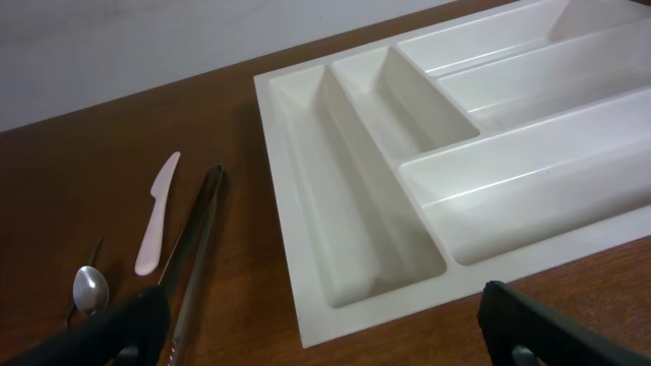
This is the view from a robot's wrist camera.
Q: Left or right: which way must the jaws travel to line up with the spoon at (89, 286)? Tell me briefly.
A: Should be left.
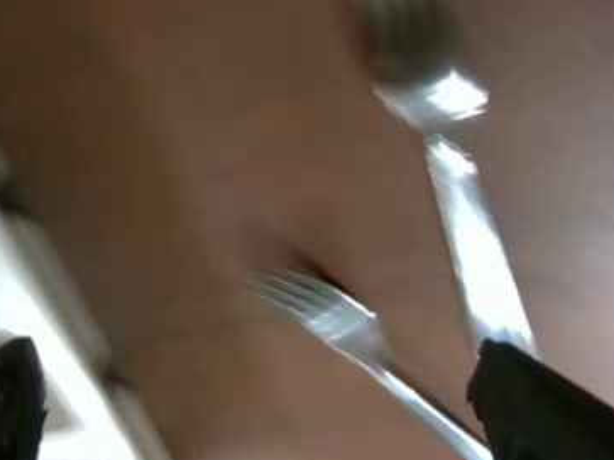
Q: Left or right: which way must the jaws travel to line up with the silver utensil at (334, 317)? Tell me briefly.
A: Should be right.
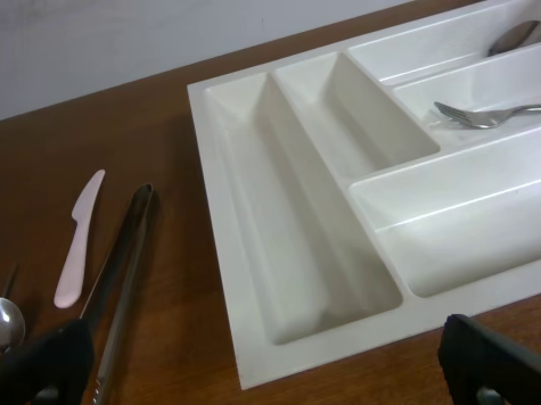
Q: Left or right: which way must the jaws travel to line up with the white plastic knife at (68, 289)? Tell me briefly.
A: Should be left.
